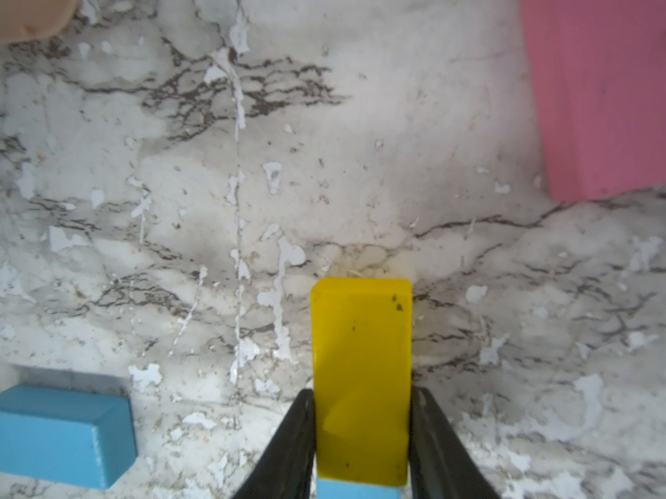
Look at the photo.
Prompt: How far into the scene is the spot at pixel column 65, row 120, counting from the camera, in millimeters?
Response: 111 millimeters

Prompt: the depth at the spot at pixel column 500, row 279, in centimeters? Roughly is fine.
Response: 8 centimeters

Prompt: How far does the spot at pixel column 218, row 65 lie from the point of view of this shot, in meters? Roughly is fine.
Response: 0.09 meters

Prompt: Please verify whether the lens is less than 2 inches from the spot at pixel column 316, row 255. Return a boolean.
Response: False

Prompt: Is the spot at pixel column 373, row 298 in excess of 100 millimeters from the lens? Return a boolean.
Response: False

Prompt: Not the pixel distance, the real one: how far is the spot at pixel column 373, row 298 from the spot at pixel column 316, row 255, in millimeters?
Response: 28 millimeters

